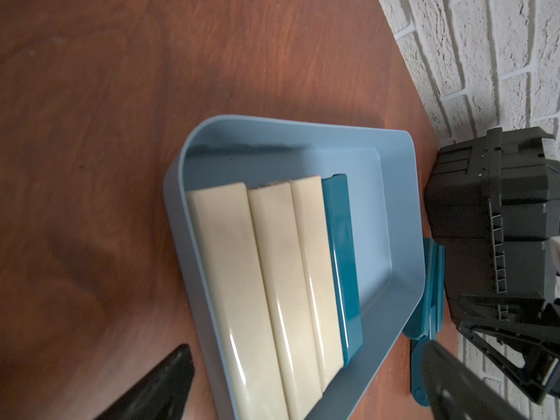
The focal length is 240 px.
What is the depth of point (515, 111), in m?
0.491
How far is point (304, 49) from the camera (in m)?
0.199
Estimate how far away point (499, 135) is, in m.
0.440
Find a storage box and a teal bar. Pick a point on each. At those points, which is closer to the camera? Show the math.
Storage box: pixel (386, 224), depth ≈ 30.9 cm
Teal bar: pixel (341, 254), depth ≈ 17.0 cm
Comparison: 17.0 < 30.9
Answer: teal bar
